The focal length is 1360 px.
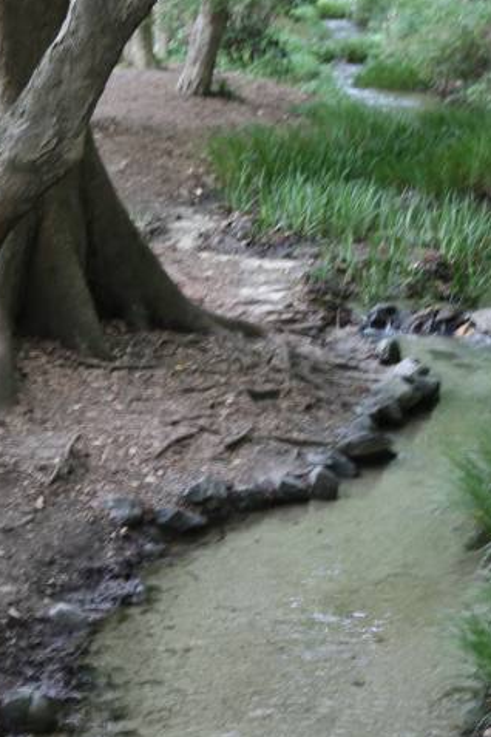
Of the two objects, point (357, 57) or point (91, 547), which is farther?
point (357, 57)

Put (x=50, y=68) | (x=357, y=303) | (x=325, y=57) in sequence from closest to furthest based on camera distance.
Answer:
(x=50, y=68)
(x=357, y=303)
(x=325, y=57)

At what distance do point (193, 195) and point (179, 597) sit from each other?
599cm

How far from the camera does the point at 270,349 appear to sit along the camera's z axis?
746cm

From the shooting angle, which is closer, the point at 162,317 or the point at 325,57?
the point at 162,317

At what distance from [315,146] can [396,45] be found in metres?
9.37

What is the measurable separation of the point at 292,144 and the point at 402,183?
37.7 inches

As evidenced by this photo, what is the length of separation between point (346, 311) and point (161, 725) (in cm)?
466

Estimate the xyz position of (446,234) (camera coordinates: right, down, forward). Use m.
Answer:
(1.42, -0.95, 9.50)

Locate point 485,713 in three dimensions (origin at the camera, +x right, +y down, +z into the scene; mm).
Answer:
(740, 1056, 4243)

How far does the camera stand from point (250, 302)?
8.49 meters

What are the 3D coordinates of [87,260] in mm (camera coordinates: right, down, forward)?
(-837, -576, 7254)

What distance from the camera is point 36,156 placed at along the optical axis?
14.0 ft

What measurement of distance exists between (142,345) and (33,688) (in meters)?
2.91

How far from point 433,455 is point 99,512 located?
1706mm

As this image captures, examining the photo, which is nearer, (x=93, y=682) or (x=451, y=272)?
(x=93, y=682)

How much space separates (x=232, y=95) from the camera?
14.3m

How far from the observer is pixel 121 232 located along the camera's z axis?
7.29m

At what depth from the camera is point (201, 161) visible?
1153 cm

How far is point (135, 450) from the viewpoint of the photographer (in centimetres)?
630

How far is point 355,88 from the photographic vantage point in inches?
706

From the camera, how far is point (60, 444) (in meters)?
6.17

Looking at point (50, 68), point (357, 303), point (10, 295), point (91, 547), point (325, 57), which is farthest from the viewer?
point (325, 57)
